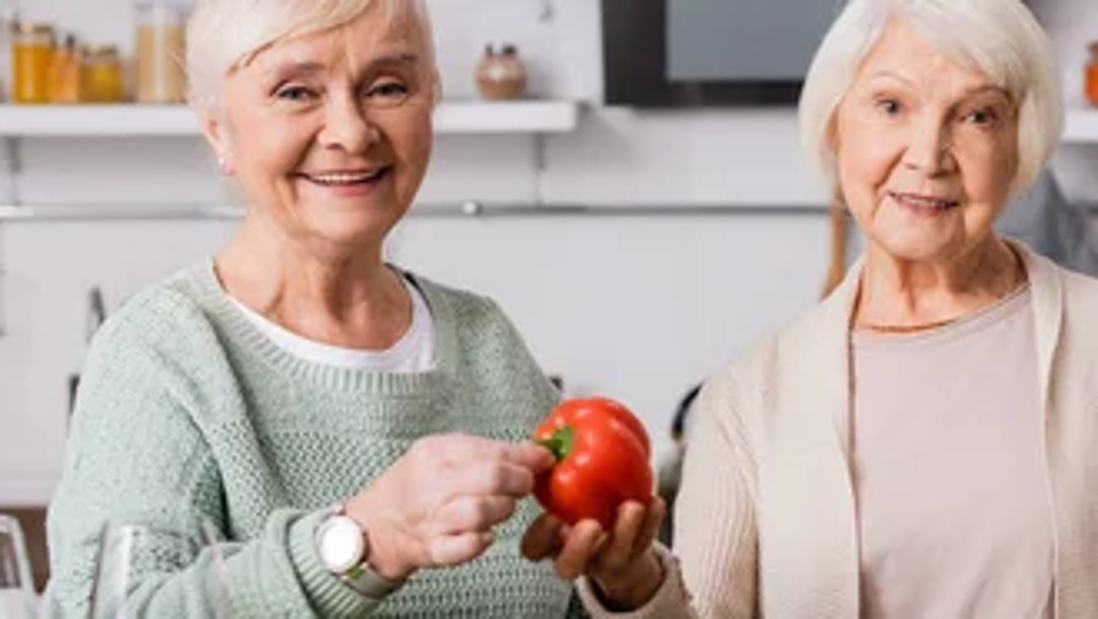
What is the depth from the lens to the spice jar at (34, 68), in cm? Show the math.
Edge pixels: (34, 23), (34, 103)
Actual size parallel to the image plane ≈ 12.4 cm
Size in the image = 103 − 23 = 80 px
Focal length ≈ 2680 px
Distance = focal length × actual size ÷ size in the image = 2680 × 12.4 ÷ 80 = 415.4 cm
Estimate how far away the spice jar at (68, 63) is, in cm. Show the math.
Edge pixels: (68, 32), (65, 103)
Actual size parallel to the image plane ≈ 10.9 cm
Size in the image = √((68 − 65)² + (103 − 32)²) = 71 px
Distance = focal length × actual size ÷ size in the image = 2680 × 10.9 ÷ 71 = 411.4 cm
